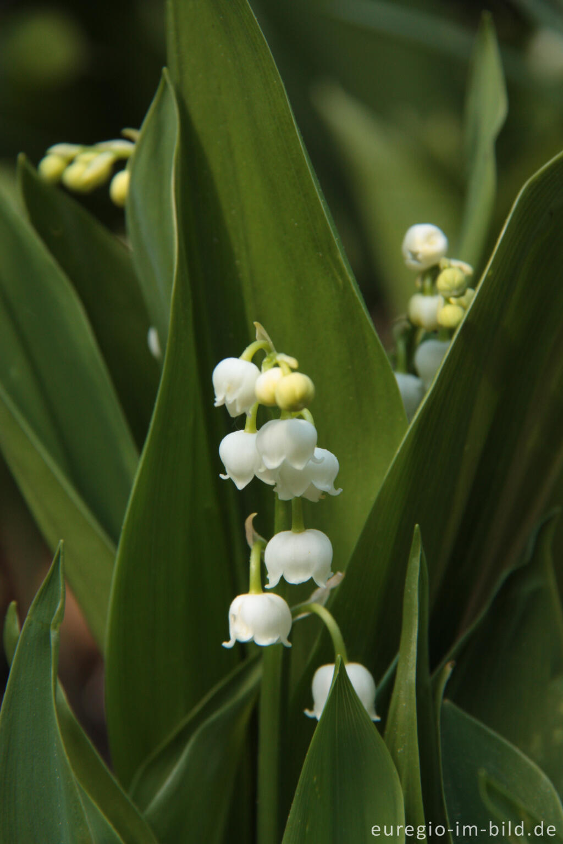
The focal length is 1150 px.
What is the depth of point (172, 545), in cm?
15.3
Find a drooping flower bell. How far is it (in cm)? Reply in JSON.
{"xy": [356, 681], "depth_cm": 13.9}
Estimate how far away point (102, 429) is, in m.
0.180
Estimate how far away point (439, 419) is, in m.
0.143
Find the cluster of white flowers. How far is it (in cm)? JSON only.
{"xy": [293, 483], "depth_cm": 12.6}
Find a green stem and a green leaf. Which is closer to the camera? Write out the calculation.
Green stem: pixel (327, 625), depth ~ 13.2 cm
Green leaf: pixel (167, 564), depth ~ 15.4 cm
Depths: 13.2 < 15.4
Answer: green stem
